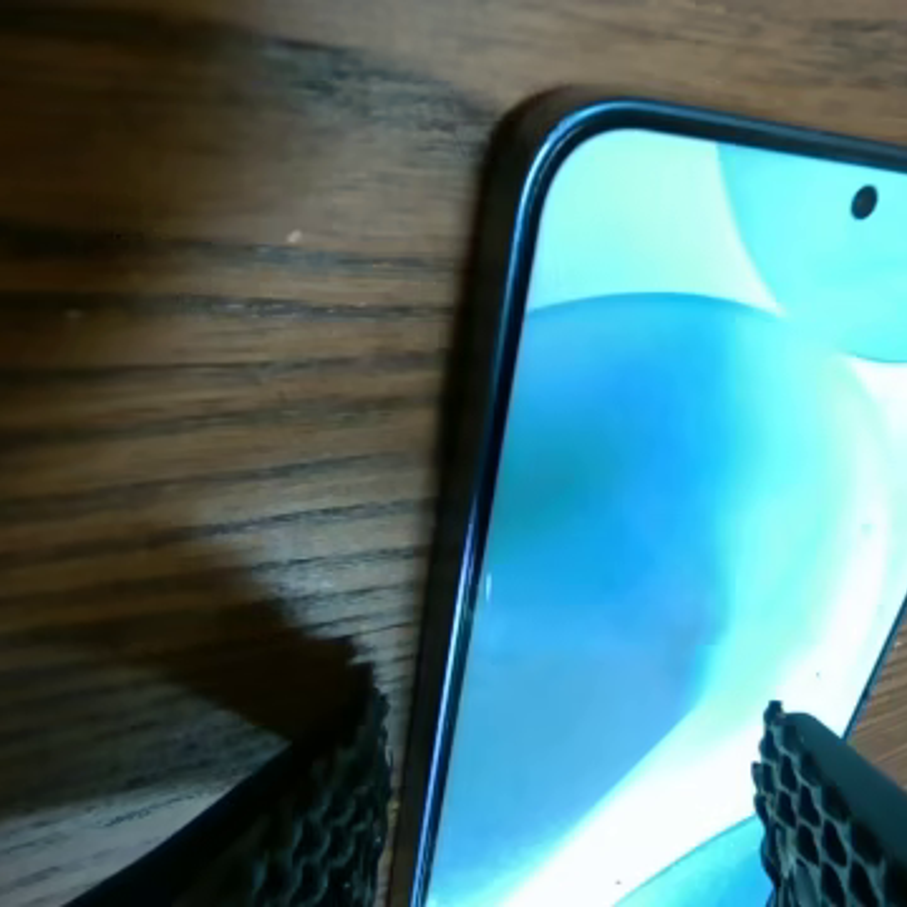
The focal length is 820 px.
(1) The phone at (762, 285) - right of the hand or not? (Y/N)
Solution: Y.
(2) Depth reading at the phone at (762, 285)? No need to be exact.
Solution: 83 millimeters or so.
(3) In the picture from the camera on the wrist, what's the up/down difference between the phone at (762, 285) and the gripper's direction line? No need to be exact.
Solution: Nudge it 51 millimeters up.
